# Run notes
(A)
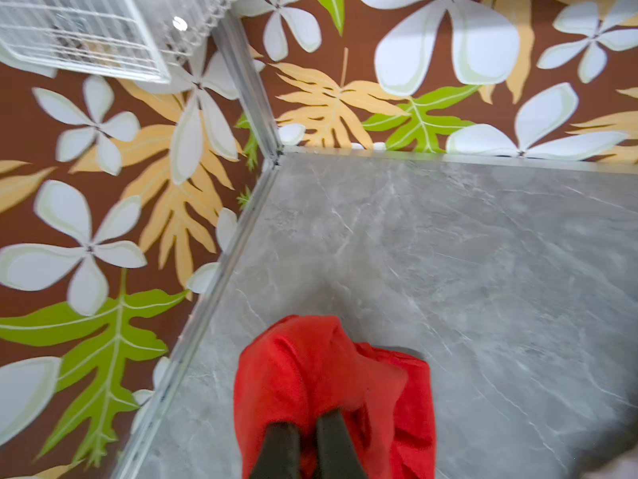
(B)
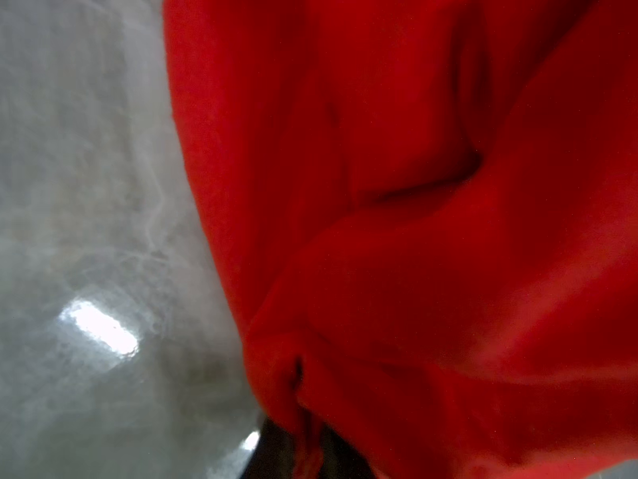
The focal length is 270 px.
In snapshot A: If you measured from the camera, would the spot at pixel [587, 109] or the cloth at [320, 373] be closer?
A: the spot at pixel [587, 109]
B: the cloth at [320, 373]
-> B
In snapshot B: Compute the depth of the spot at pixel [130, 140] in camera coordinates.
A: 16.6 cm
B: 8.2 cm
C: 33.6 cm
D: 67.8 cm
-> B
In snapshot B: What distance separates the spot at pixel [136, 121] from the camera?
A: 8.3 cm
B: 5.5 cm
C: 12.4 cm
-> A
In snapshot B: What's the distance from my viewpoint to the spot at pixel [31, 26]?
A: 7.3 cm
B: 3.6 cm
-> A
